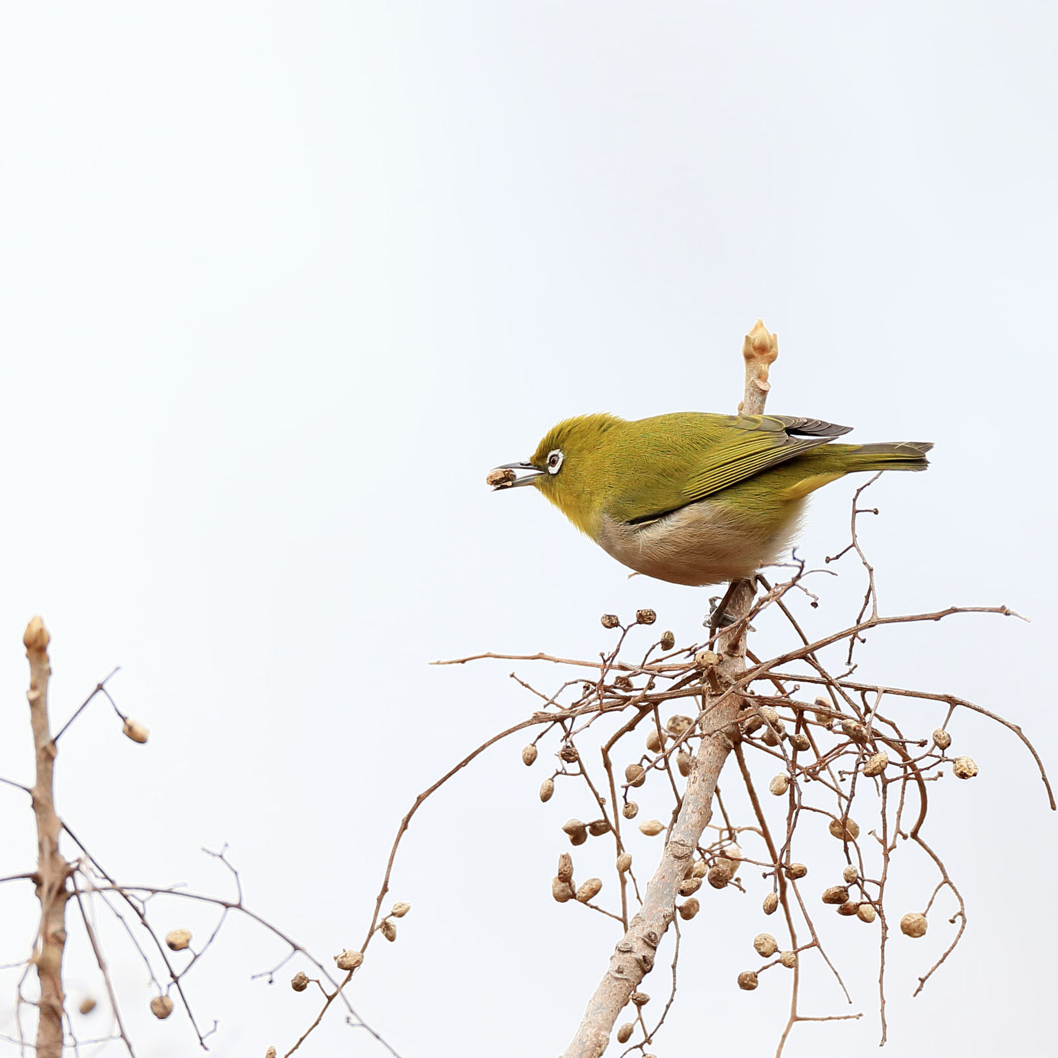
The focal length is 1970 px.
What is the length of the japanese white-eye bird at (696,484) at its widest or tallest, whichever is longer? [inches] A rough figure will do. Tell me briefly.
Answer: around 4 in
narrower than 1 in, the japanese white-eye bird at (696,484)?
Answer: no
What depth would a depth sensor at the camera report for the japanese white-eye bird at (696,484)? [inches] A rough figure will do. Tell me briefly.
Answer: Roughly 19 in.
